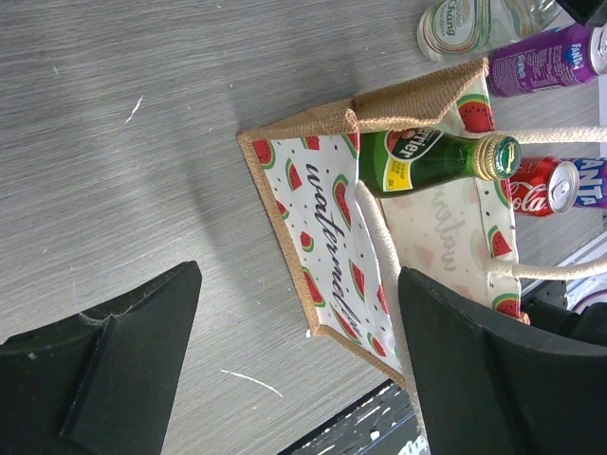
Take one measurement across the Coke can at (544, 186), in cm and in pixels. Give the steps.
Physical span ~ 5.9 cm
Endpoints: (543, 158), (546, 215)
Apparent span = sqrt((546 - 543)**2 + (215 - 158)**2) = 57 px
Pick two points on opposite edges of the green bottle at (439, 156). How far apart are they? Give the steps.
Physical span ~ 3.7 cm
Endpoints: (436, 130), (442, 183)
Apparent span = sqrt((442 - 436)**2 + (183 - 130)**2) = 53 px
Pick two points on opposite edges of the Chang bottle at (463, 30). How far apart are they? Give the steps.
Physical span ~ 11.8 cm
Endpoints: (417, 30), (541, 30)
Apparent span = 541 - 417 = 124 px
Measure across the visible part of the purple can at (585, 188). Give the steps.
Physical span ~ 6.3 cm
Endpoints: (585, 157), (585, 207)
Apparent span = 207 - 157 = 50 px
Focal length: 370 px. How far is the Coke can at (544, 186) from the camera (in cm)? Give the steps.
Distance from the camera = focal length * physical span / apparent span = 370 * 5.9 / 57 = 38.3 cm
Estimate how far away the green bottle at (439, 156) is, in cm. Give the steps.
Distance from the camera = focal length * physical span / apparent span = 370 * 3.7 / 53 = 25.8 cm
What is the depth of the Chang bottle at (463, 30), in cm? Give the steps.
Distance from the camera = focal length * physical span / apparent span = 370 * 11.8 / 124 = 35.2 cm
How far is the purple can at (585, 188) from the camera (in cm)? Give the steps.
Distance from the camera = focal length * physical span / apparent span = 370 * 6.3 / 50 = 46.6 cm
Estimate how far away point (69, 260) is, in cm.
28.4
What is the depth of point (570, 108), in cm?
55.5
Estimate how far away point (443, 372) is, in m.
0.102
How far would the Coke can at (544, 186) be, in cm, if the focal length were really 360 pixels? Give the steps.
Distance from the camera = focal length * physical span / apparent span = 360 * 5.9 / 57 = 37.3 cm
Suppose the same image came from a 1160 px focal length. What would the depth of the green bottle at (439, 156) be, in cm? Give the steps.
Distance from the camera = focal length * physical span / apparent span = 1160 * 3.7 / 53 = 81.0 cm
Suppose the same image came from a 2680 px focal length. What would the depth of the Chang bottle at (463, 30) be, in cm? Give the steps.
Distance from the camera = focal length * physical span / apparent span = 2680 * 11.8 / 124 = 255.0 cm
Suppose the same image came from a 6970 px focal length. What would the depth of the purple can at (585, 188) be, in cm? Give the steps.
Distance from the camera = focal length * physical span / apparent span = 6970 * 6.3 / 50 = 878.2 cm
